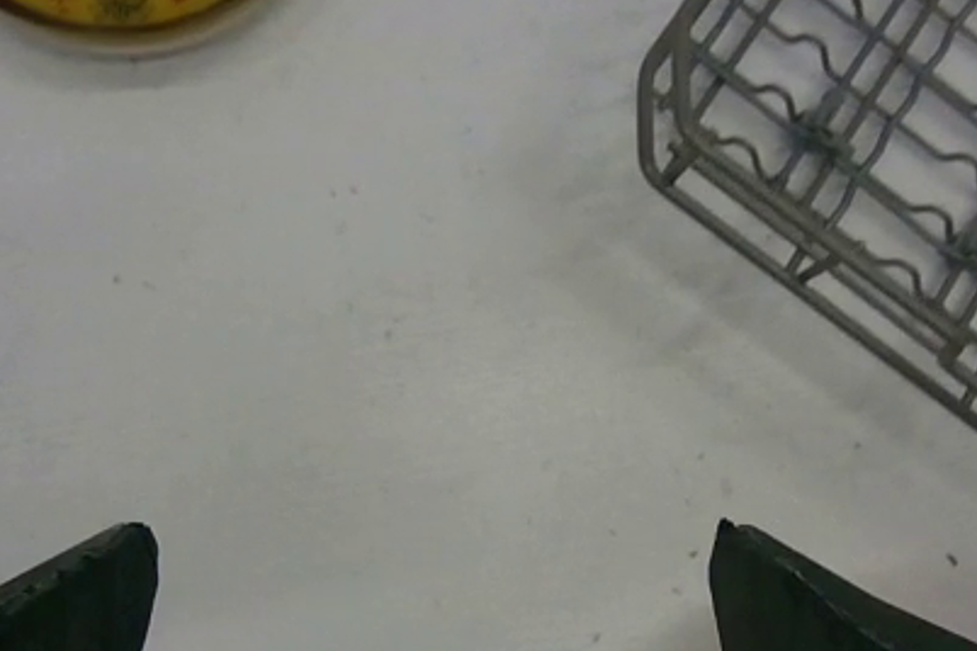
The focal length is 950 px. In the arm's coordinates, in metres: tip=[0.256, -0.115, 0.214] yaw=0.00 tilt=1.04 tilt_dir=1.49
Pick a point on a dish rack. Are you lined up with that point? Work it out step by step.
Dish rack: pixel (939, 86)
Spot straight below the gripper: (372, 603)
Offset right in the picture ≈ 0.234 m
Offset up in the picture ≈ 0.216 m
Picture right, in the arm's axes = (cos(yaw), sin(yaw)) = (cos(0.00), sin(0.00)) = (1.000, 0.000)
Picture up, in the arm's axes = (-sin(yaw), cos(yaw)) = (0.000, 1.000)
Move = offset right × picture right + offset up × picture up = 0.234 × (1.000, 0.000) + 0.216 × (0.000, 1.000) = (0.234, 0.216) m
Target = tip + move = (0.256, -0.115) + (0.234, 0.216) = (0.490, 0.101) m
Length of the move = √(0.234² + 0.216²) = 0.318 m
Lined up (within 0.02 m)? 0.318 ≥ 0.02, so no
